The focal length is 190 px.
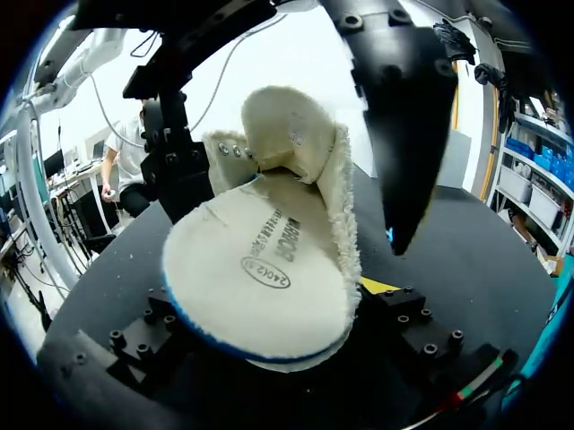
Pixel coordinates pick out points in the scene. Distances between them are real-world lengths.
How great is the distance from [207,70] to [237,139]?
4.666 feet

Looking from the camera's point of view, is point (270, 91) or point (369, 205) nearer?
point (270, 91)

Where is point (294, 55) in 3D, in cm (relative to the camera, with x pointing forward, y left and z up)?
(89.1, -3.7, 101.3)

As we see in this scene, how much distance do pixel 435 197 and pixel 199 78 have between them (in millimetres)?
1558

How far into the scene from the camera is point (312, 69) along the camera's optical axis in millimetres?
904

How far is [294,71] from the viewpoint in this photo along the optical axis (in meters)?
0.940

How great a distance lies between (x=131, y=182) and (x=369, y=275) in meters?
1.351

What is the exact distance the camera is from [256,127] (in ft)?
0.489

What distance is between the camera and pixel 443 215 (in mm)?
214

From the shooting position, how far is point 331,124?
11.5 cm

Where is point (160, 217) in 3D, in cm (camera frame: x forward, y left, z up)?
(20.4, 16.7, -0.5)

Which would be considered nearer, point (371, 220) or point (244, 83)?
point (371, 220)

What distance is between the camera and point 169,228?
182 mm

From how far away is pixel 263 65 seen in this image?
961 mm

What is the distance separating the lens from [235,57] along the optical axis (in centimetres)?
96.4

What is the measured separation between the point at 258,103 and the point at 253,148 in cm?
4.2

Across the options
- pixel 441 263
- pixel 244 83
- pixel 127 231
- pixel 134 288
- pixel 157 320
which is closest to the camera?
pixel 157 320

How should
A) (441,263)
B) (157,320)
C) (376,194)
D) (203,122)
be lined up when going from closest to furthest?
(157,320) < (441,263) < (376,194) < (203,122)

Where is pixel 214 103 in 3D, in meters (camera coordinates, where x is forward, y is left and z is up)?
(1.137, 0.541, 0.805)

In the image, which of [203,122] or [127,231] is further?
[203,122]

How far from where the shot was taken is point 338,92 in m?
0.939

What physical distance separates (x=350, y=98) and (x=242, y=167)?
1.100 metres
